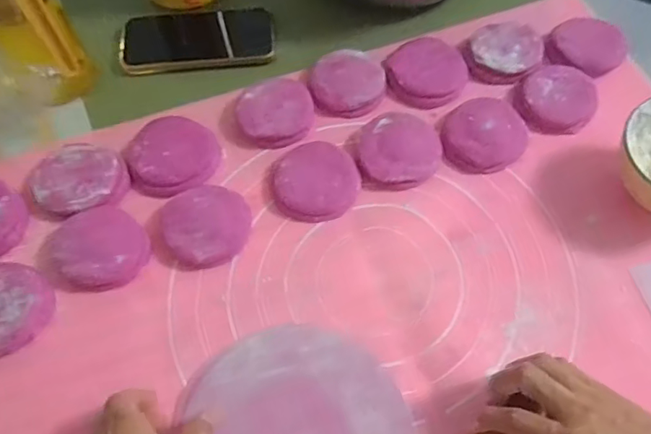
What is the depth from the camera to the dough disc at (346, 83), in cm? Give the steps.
Edge pixels: (307, 83), (386, 83)
Physical span across the line of sight ≈ 7.9 cm
Span in the image = 386 - 307 = 79 px
Focal length ≈ 530 px
Depth = focal length · physical span / span in the image = 530 · 7.9 / 79 = 53.0 cm
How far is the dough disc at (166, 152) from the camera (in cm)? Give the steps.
Edge pixels: (122, 156), (221, 156)
Physical span across the line of sight ≈ 9.2 cm
Span in the image = 221 - 122 = 99 px
Depth = focal length · physical span / span in the image = 530 · 9.2 / 99 = 49.3 cm
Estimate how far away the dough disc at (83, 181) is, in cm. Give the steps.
Edge pixels: (28, 195), (123, 162)
Physical span across the line of sight ≈ 9.1 cm
Span in the image = √((123 - 28)² + (195 - 162)²) = 101 px
Depth = focal length · physical span / span in the image = 530 · 9.1 / 101 = 47.8 cm
